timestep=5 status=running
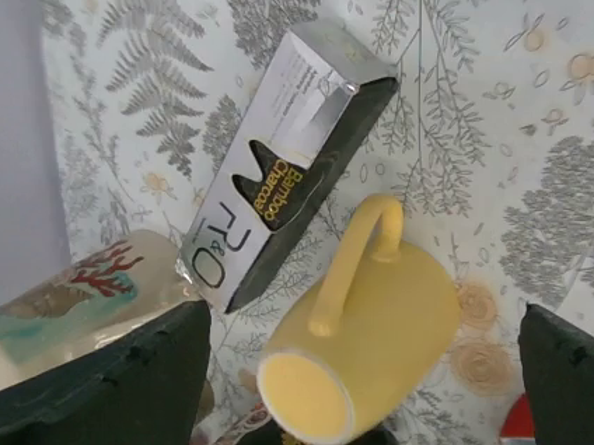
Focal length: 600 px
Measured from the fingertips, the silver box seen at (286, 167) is 182 mm away.
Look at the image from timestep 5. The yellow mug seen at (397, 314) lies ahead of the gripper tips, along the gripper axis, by 83 mm.
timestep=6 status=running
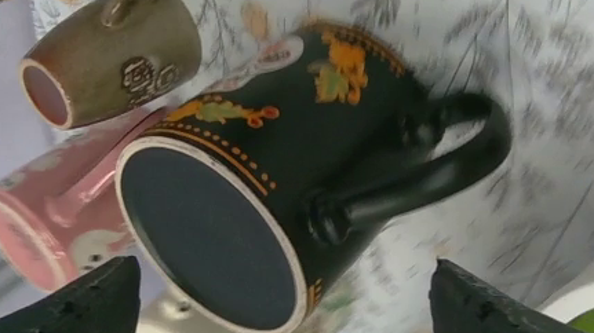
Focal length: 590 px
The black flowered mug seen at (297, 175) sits 70 mm from the gripper's fingertips.
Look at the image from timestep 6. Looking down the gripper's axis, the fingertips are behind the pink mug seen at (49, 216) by 132 mm.
